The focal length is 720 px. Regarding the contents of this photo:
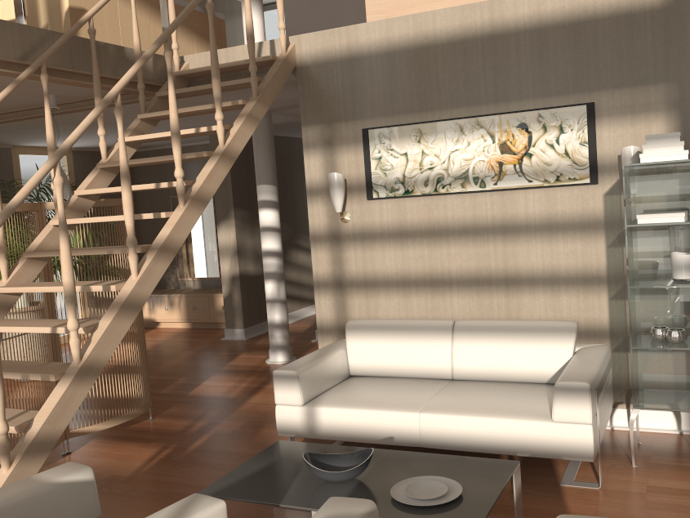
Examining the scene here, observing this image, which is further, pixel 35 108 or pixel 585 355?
pixel 35 108

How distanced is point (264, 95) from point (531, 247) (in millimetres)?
1987

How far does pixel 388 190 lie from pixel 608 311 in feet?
5.34

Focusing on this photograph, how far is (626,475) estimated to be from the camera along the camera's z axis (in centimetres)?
371

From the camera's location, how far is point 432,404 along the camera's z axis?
3.90 meters

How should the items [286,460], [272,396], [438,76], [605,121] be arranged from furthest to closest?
[272,396] > [438,76] > [605,121] > [286,460]

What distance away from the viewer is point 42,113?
6168 mm

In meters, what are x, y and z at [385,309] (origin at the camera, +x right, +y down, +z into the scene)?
(0.28, 0.35, 5.05)

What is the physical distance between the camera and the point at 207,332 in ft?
29.6

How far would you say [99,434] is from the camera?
16.9 feet

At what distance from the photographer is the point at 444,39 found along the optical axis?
4.66 meters

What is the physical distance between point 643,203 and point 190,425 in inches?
133

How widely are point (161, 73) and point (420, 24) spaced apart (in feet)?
6.64

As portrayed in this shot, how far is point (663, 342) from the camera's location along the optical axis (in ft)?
12.5

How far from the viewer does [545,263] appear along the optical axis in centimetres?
453

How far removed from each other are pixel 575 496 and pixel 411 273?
1.89 metres

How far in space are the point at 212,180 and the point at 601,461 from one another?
8.81ft

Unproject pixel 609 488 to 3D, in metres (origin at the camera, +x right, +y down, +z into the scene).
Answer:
(1.31, 1.14, 3.58)

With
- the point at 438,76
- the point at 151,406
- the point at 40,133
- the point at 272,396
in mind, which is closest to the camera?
the point at 438,76

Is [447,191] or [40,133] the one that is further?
[40,133]

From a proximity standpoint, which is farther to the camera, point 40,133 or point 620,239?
point 40,133

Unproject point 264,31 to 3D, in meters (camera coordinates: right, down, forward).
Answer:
(-0.76, -2.13, 6.79)

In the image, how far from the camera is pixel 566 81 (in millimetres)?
4359
